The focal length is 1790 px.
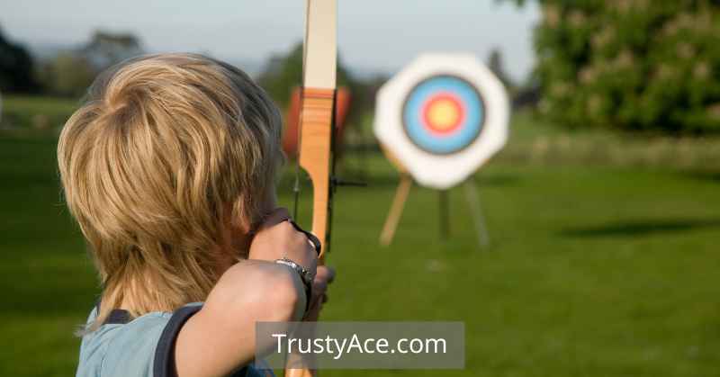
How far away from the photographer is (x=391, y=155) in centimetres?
1452

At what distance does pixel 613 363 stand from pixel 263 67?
180 centimetres

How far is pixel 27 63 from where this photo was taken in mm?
42781

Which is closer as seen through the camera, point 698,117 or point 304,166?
point 304,166

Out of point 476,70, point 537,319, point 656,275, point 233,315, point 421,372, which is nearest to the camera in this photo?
point 233,315

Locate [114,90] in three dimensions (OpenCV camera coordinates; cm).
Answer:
(-25, -10, 180)

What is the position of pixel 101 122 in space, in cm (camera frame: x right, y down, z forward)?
(-26, -7, 178)

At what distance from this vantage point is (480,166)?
1327cm

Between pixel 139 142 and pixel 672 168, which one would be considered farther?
pixel 672 168

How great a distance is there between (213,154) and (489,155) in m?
11.7

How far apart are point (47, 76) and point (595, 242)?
3015 cm

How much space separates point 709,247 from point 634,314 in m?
5.34

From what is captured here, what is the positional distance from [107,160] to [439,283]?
29.3 ft

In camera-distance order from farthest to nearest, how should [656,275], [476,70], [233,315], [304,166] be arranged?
[476,70], [656,275], [304,166], [233,315]

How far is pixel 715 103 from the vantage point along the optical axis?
32.3 meters

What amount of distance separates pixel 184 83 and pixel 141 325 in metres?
0.24

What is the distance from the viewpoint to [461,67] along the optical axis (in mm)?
13937

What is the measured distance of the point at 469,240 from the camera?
1494cm

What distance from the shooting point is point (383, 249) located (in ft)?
44.6

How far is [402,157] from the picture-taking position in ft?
44.8

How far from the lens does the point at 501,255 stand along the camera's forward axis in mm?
13031

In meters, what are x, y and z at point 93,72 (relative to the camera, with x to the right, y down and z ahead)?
(-5.52, -2.40, 37.09)

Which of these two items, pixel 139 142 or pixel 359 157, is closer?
pixel 139 142
